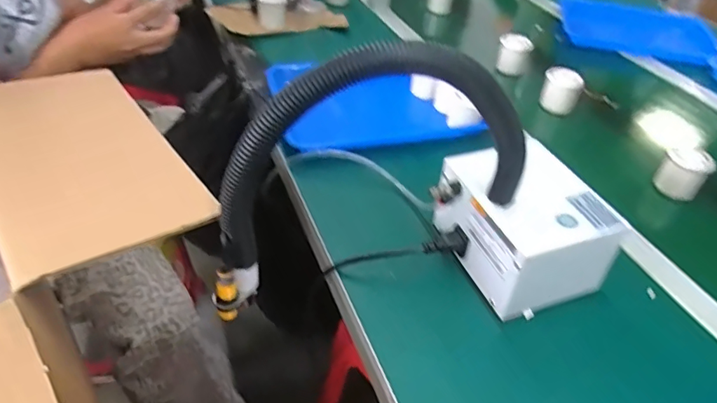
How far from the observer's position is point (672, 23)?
1.225 meters

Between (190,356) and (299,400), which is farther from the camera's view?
(299,400)

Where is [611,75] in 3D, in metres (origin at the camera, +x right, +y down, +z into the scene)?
(0.538, -0.267, 1.084)

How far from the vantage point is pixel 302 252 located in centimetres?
106.4

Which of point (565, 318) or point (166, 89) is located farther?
point (166, 89)

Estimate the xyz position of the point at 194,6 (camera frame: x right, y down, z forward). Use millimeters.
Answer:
(-387, -461, 1205)

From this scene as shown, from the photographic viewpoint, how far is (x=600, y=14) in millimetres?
1274

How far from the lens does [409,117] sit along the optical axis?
94.7 cm

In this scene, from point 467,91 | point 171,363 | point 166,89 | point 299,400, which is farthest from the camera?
point 166,89

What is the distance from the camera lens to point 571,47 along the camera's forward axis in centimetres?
110.6

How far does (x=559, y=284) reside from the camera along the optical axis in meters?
0.541

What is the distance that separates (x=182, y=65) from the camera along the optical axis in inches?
54.02

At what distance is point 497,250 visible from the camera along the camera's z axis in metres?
0.528

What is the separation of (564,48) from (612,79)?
121 millimetres

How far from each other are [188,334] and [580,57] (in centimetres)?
95.9

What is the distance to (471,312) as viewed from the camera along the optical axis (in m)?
0.552

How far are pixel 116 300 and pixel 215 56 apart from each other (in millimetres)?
810

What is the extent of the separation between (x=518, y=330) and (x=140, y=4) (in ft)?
2.121

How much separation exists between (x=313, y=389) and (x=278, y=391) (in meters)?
0.074

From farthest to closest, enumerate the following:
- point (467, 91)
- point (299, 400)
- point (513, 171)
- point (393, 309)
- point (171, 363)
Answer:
point (299, 400), point (171, 363), point (393, 309), point (513, 171), point (467, 91)

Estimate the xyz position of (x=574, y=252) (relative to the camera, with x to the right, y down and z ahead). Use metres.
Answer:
(0.213, 0.050, 0.500)

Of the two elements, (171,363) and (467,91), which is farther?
(171,363)

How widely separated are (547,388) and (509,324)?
0.234 ft
